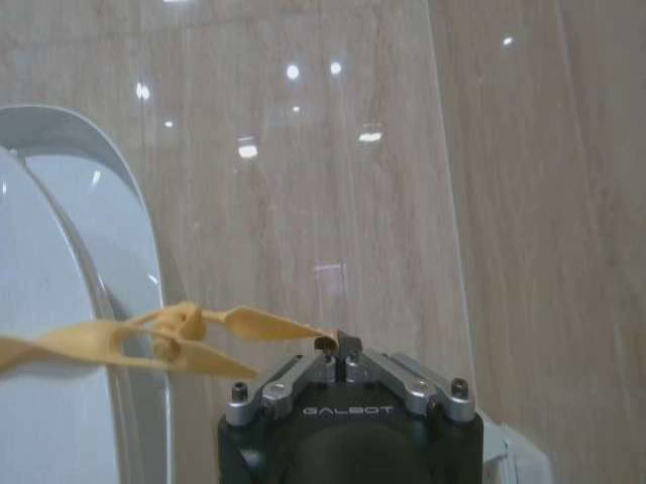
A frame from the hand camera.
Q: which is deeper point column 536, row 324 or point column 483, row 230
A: point column 483, row 230
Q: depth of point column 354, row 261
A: ~489 mm
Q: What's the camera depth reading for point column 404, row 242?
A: ~490 mm
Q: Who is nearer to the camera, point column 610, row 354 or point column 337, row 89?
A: point column 610, row 354
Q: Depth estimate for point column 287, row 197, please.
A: ~507 mm
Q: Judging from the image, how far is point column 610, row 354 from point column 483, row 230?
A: ~197 mm
